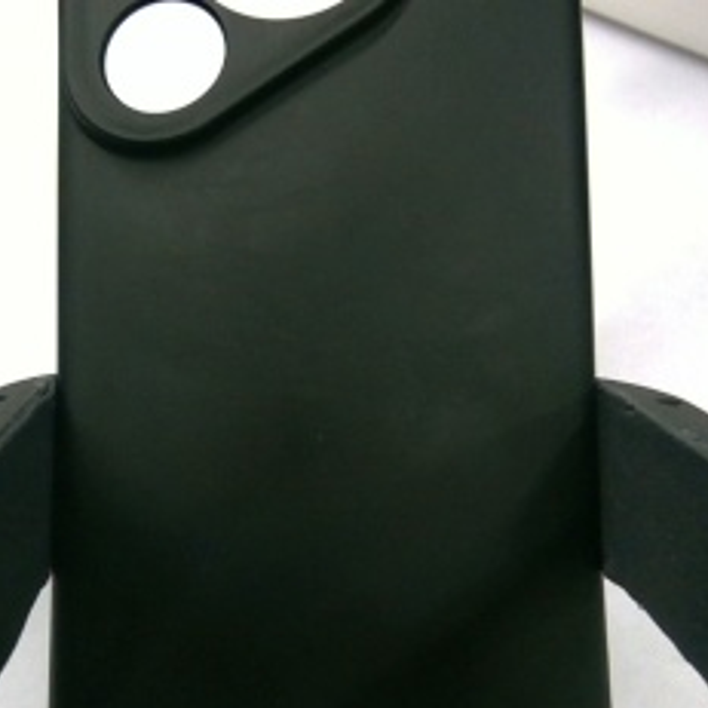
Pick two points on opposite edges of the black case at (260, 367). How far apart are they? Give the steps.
Physical size: about 6.8 cm
Endpoints: (62, 367), (590, 367)
Size in the image = 590 - 62 = 528 px
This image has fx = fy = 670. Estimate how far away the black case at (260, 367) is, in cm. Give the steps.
Depth = focal length * physical size / size in the image = 670 * 6.8 / 528 = 8.6 cm
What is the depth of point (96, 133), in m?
0.085
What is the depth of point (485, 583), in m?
0.085
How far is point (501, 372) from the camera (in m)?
0.084
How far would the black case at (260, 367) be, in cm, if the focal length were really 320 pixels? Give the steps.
Depth = focal length * physical size / size in the image = 320 * 6.8 / 528 = 4.1 cm
